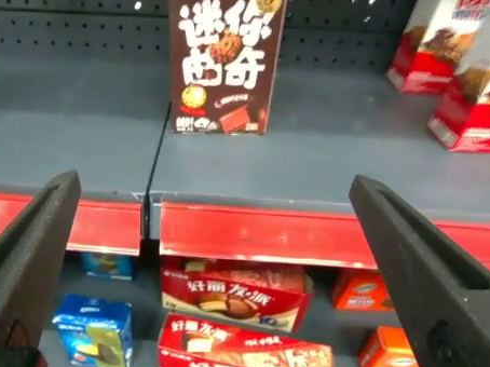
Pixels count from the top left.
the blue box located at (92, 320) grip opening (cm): 11.0
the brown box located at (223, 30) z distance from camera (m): 0.303
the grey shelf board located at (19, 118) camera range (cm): 36.8
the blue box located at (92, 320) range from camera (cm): 50.2
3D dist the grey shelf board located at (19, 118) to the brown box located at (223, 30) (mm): 226
